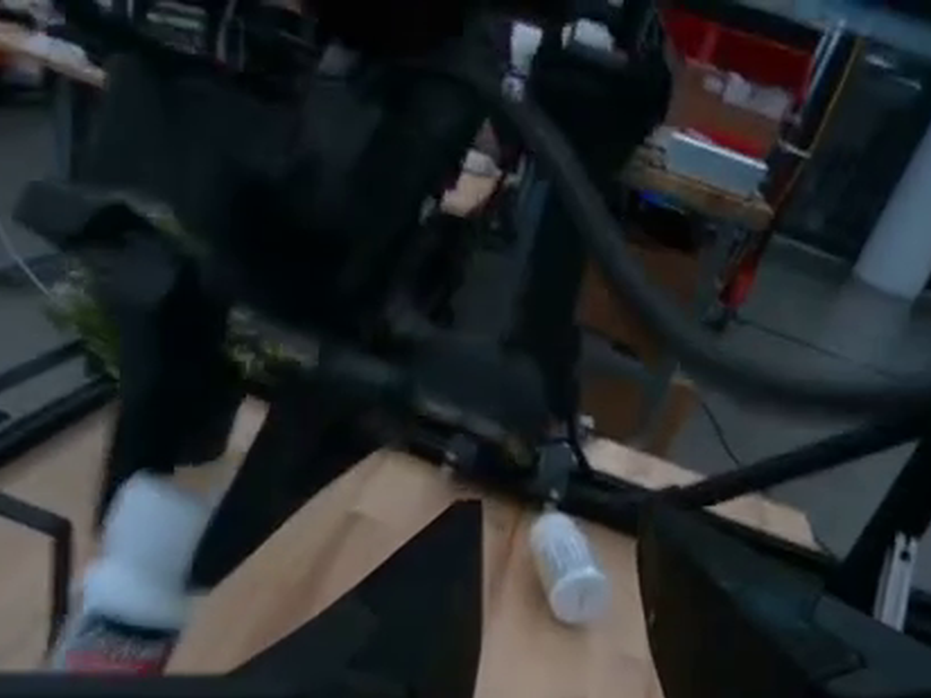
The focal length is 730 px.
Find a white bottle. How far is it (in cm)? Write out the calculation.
Location: (134, 606)
Endpoints: (91, 567), (190, 606)
Span in the image = √((190 - 91)² + (606 - 567)²) = 106 px
True span ≈ 3.0 cm
Distance from the camera = focal length × true span / span in the image = 730 × 3.0 / 106 = 20.7 cm
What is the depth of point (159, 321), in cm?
21.4
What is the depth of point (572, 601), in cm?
58.5
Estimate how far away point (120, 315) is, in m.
0.214
